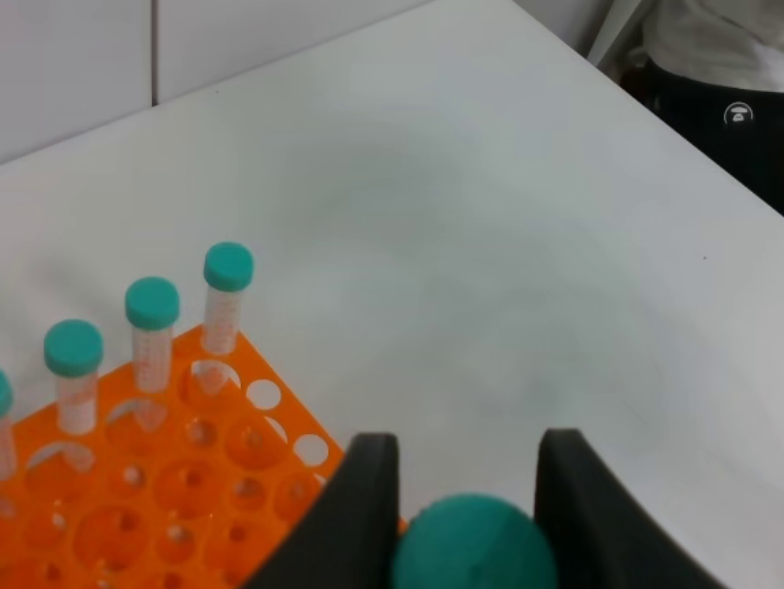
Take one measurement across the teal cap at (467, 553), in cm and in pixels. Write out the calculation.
Physical span ≈ 1.8 cm
Opposite edges: (396, 553), (552, 553)
Apparent span = 552 − 396 = 156 px
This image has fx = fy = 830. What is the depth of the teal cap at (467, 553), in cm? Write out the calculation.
Depth = focal length × physical span / apparent span = 830 × 1.8 / 156 = 9.6 cm
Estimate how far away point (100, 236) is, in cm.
42.5
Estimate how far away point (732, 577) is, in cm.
39.2
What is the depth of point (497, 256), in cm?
48.8
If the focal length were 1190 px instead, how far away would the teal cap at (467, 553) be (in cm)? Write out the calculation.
Depth = focal length × physical span / apparent span = 1190 × 1.8 / 156 = 13.7 cm
